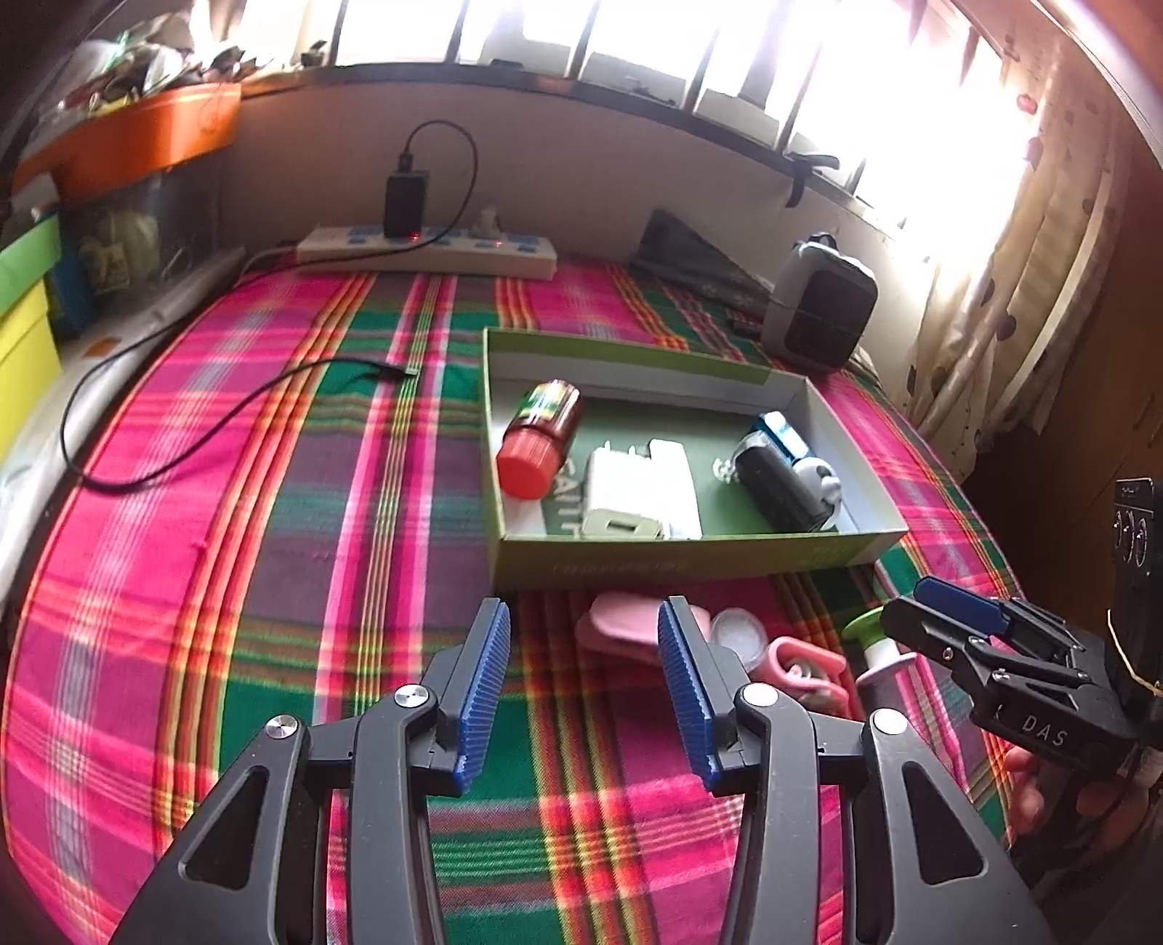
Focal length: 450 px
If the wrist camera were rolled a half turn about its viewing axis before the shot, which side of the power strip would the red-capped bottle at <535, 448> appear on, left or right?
left
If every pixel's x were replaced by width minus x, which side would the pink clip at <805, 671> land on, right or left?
left
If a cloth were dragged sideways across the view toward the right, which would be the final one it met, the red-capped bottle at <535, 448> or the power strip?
the red-capped bottle
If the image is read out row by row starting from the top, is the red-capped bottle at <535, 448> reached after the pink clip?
no
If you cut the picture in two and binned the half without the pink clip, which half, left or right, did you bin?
left
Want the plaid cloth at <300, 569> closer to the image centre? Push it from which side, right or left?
left
